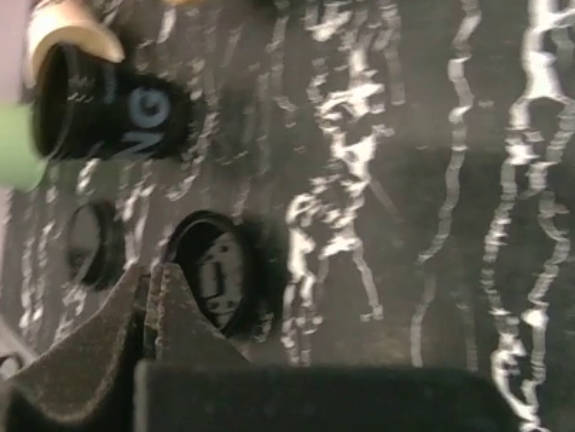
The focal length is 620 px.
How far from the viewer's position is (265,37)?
0.415 metres

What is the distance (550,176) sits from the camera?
27.4cm

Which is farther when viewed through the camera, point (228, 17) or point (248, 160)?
point (228, 17)

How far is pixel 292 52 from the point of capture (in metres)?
0.394

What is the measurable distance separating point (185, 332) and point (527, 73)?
0.235 meters

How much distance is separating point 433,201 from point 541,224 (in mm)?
53

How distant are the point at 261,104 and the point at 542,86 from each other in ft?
0.605

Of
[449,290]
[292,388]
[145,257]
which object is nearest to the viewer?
[292,388]

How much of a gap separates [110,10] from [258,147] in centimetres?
29.1

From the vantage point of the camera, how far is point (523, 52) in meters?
0.285

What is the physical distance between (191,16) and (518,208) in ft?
1.015

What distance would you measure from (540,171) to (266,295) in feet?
0.592

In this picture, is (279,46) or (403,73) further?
(279,46)

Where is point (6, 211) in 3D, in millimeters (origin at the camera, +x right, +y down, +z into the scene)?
(-402, -6, 831)

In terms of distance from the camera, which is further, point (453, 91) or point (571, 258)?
point (453, 91)

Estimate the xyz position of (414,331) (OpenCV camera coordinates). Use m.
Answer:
(0.060, 0.056, 0.316)

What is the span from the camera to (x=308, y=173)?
1.234 feet

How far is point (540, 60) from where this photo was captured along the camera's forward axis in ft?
0.920

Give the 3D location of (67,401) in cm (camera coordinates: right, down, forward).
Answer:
(-2.5, 2.1, 6.7)

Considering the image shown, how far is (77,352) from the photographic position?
86mm

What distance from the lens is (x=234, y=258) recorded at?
0.414 m

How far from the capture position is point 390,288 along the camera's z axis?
0.327m

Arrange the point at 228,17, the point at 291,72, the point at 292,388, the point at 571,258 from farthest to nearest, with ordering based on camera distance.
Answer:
1. the point at 228,17
2. the point at 291,72
3. the point at 571,258
4. the point at 292,388
